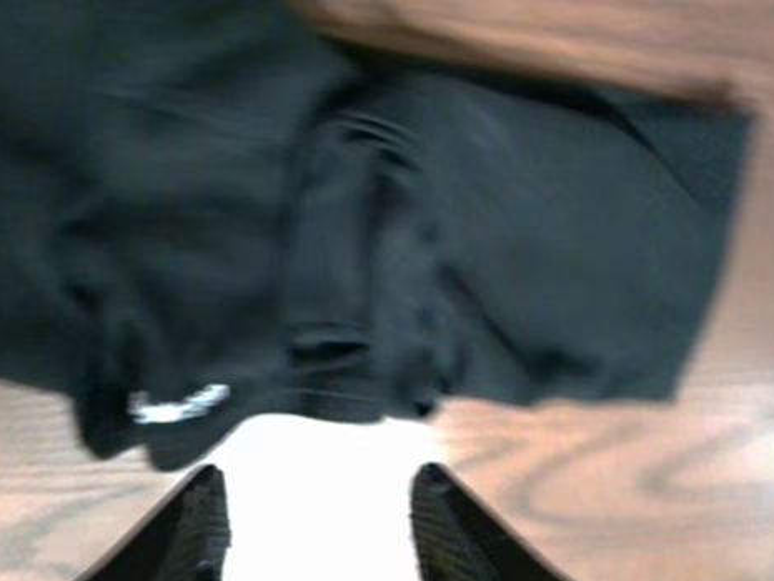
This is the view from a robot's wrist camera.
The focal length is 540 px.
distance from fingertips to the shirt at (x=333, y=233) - 18.1 centimetres.
